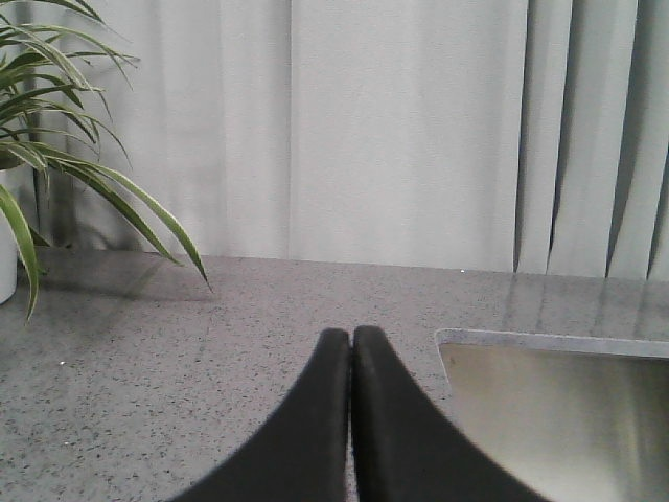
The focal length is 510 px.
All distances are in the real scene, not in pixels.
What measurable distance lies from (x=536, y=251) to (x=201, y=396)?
0.46 m

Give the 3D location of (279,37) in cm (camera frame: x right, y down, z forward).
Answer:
(-4.9, -23.0, 61.6)

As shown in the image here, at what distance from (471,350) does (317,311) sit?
15.3 cm

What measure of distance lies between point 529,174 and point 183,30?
0.45 meters

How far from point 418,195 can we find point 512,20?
0.23 metres

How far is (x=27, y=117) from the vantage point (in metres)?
0.59

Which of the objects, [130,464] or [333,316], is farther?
[333,316]

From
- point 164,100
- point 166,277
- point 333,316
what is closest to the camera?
point 333,316

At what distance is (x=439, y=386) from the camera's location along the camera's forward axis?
1.282 feet

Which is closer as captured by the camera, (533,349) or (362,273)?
(533,349)

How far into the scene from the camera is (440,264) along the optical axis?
0.67m

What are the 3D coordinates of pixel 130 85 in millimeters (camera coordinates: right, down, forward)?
(-241, -183, 654)

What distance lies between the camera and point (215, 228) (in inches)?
27.32

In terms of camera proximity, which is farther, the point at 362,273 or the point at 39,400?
the point at 362,273

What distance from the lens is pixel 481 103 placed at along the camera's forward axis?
61.3 centimetres

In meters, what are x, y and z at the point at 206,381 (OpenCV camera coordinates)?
(-0.084, 0.111, 0.379)

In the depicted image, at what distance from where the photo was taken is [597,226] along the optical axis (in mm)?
627

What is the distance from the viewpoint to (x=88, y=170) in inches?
19.99

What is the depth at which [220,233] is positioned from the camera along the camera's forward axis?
2.282 ft

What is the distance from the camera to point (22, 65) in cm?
49.8

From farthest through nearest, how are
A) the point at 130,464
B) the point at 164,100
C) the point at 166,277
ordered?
the point at 164,100
the point at 166,277
the point at 130,464

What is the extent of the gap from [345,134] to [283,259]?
0.18m

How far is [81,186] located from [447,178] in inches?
18.62
